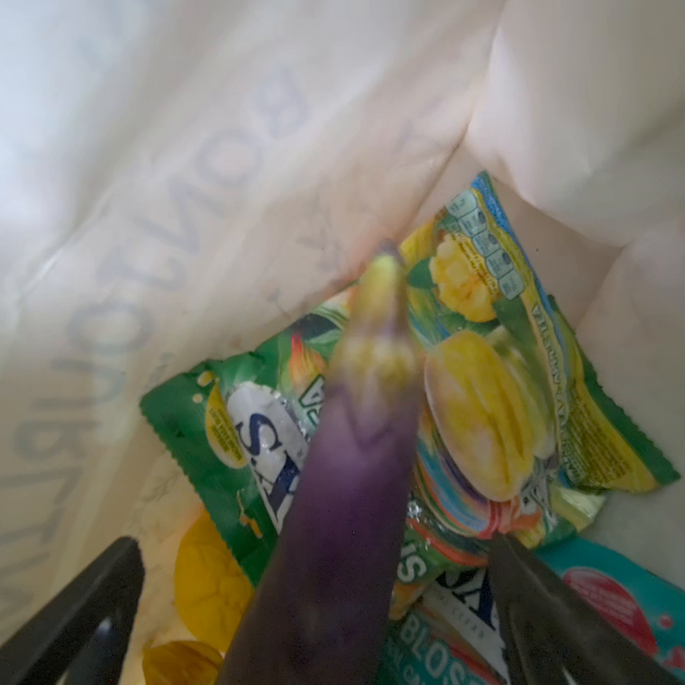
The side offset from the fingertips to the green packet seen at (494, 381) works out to 6.3cm right.
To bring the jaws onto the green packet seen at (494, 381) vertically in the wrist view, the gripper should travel 1.7cm up.
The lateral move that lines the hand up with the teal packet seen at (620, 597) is 9.4cm right.
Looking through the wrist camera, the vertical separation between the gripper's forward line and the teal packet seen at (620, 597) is 3.0cm down.
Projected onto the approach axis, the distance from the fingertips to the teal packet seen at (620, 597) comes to 0.7cm.
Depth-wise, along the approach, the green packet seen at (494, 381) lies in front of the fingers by 4.8cm.
